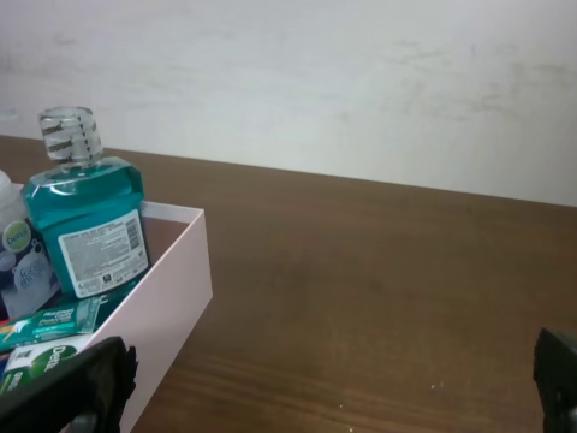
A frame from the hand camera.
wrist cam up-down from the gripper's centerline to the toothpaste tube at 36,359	0.12 m down
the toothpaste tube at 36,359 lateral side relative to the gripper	left
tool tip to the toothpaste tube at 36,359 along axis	0.12 m
